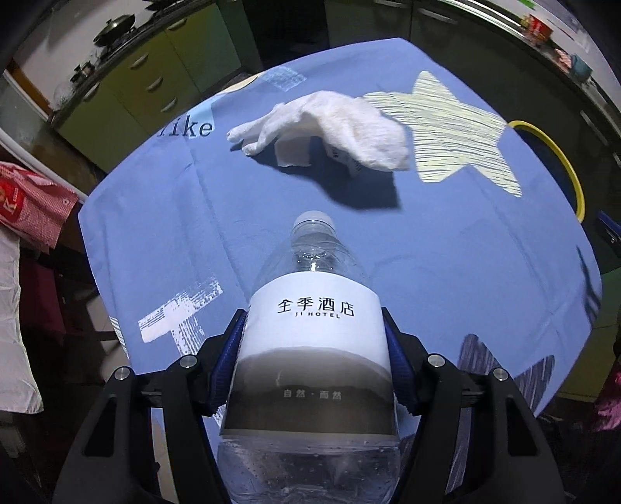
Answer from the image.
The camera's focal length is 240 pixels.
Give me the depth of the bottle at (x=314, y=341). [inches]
3.0 inches
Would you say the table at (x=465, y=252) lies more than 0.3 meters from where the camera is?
no
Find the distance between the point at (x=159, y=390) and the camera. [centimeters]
6.1 centimeters
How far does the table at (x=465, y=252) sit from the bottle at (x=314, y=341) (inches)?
7.3 inches
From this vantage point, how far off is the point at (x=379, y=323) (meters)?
0.091 meters
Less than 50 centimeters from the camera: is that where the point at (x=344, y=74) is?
yes
